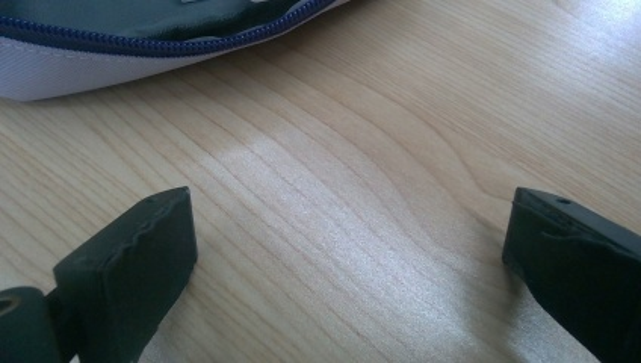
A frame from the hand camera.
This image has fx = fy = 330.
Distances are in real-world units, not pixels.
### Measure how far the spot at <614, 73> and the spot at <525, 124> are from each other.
0.049 metres.

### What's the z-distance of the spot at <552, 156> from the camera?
0.112 metres.

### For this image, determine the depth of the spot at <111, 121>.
0.120 metres.

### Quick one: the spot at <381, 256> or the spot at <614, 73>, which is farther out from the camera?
The spot at <614, 73>.

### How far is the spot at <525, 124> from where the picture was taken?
0.118 metres.

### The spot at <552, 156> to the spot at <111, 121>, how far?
0.158 metres.

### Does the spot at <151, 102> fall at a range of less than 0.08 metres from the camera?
No.

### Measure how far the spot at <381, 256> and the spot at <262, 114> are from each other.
0.066 metres.

